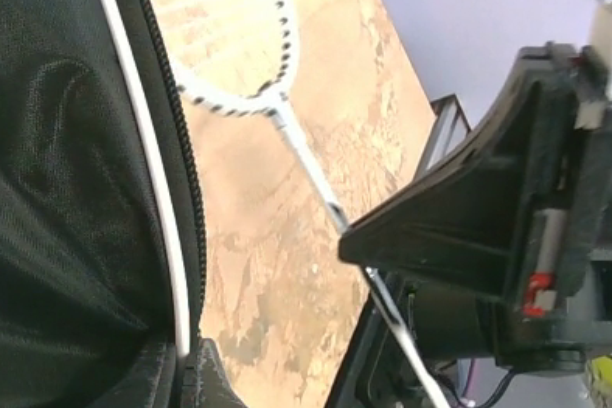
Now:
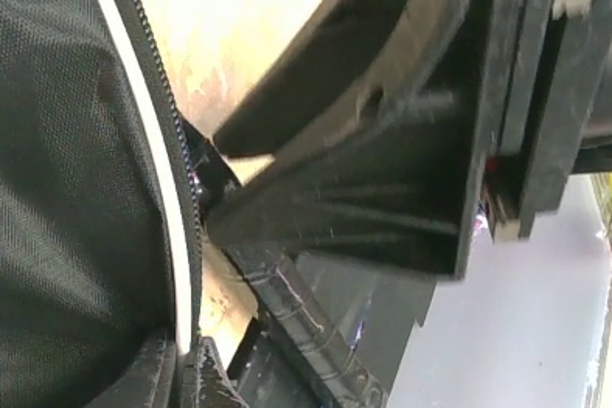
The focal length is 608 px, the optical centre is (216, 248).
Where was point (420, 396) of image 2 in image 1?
out of view
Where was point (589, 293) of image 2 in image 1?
out of view
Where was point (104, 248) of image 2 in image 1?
moved
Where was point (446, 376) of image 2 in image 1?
out of view
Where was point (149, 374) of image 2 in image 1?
on the gripper
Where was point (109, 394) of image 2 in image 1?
on the gripper
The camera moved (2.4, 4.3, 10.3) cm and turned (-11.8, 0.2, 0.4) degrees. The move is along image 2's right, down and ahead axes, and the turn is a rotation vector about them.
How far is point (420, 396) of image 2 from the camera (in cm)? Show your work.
Match in image 1: out of view, so can't triangulate
Depth by eye ≈ 37.8 cm
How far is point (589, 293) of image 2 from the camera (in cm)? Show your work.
Match in image 1: out of view, so can't triangulate
Depth by eye ≈ 72.0 cm
